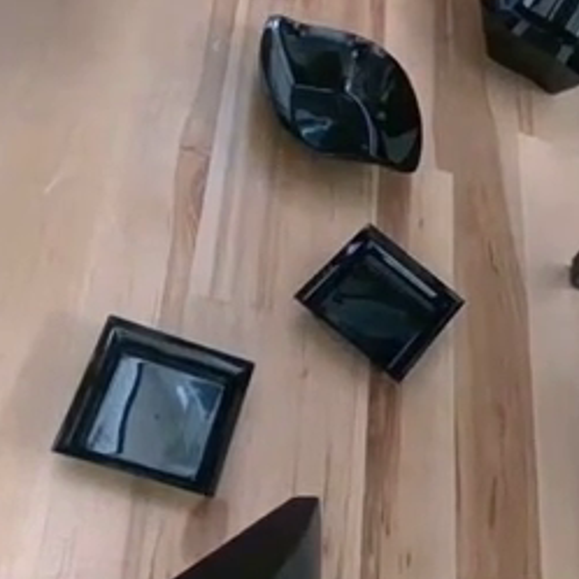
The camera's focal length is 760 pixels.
Suppose someone pokes the square mini plate at [152, 415] so it slides left in the picture; does it go away from the centre or toward the centre of the frame? Return JSON. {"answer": "away from the centre"}
Which way should a virtual pan shift the view, right or left, so that the square mini plate at [152, 415] drifts toward the edge? Return JSON. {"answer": "right"}
